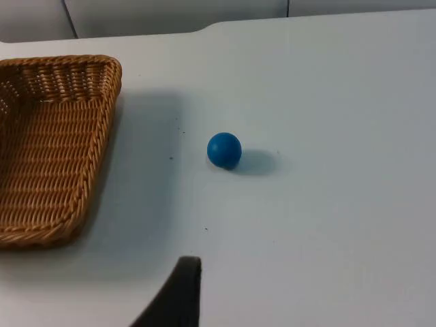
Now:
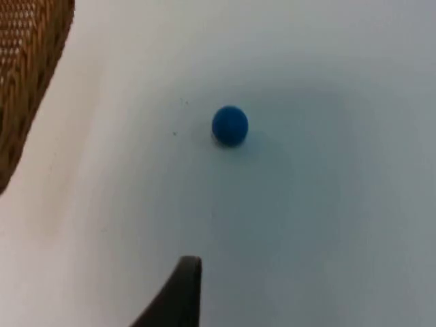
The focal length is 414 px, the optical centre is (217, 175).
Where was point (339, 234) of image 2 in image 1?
[331, 250]
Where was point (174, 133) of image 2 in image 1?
[172, 158]
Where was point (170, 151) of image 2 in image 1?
[167, 173]
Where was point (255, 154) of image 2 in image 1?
[249, 177]
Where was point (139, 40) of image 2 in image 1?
[141, 76]
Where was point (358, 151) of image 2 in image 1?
[347, 175]
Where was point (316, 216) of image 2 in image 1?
[308, 234]
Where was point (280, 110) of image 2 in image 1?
[273, 138]
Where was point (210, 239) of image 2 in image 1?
[204, 255]
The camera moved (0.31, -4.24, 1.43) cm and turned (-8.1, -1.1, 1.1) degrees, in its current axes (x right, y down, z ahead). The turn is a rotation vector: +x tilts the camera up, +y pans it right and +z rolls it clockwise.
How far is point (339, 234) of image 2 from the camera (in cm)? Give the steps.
Match in image 1: (331, 250)
Lens distortion: small
Without the rotation = (331, 250) rotated by (8.1, 1.1, -1.1) degrees = (339, 189)
Disparity in y = 189 - 234 = -45 px
Pixels from centre = 189 - 175 = 14 px
Depth = (focal length · move down - pixels from centre · move ahead) / disparity = (414 · (-4.24) - 14 · 1.43) / (-45) = (-1755.36 - 20.02) / (-45) = -1775.38 / (-45) = 39.5 cm
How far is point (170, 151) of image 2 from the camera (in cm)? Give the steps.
Match in image 1: (167, 173)
Lens distortion: small
Without the rotation = (167, 173) rotated by (8.1, 1.1, -1.1) degrees = (174, 115)
Disparity in y = 115 - 151 = -36 px
Pixels from centre = 115 - 175 = -60 px
Depth = (focal length · move down - pixels from centre · move ahead) / disparity = (414 · (-4.24) - (-60) · 1.43) / (-36) = (-1755.36 - (-85.8)) / (-36) = -1669.56 / (-36) = 46.4 cm
